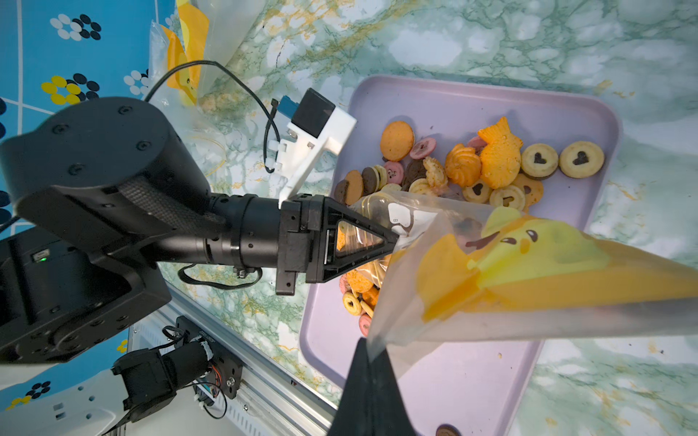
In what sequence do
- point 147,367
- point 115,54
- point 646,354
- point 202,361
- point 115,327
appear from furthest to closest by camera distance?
point 115,54
point 202,361
point 147,367
point 646,354
point 115,327

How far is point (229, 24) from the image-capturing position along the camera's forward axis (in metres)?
0.370

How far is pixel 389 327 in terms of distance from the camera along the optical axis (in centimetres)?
8.7

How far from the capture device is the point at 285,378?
38.3 cm

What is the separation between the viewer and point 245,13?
1.229 ft

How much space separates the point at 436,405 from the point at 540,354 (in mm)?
125

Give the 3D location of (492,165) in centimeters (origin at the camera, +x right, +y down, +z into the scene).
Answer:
(12.2, -4.2, 22.8)

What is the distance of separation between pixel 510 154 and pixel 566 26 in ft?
0.405

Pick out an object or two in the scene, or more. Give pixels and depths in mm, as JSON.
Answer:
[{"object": "cookies", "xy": [472, 165], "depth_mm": 234}]

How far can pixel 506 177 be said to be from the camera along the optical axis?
22.6 centimetres

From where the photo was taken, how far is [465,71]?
0.863ft

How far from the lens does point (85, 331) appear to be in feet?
0.508

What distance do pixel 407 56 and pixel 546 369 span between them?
1.130 ft

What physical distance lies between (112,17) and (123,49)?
0.164ft

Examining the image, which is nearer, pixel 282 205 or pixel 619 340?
pixel 282 205

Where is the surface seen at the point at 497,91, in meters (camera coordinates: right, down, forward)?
(0.134, -0.114, 0.243)

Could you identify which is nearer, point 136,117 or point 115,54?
point 136,117

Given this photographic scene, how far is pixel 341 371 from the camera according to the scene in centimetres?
33.2
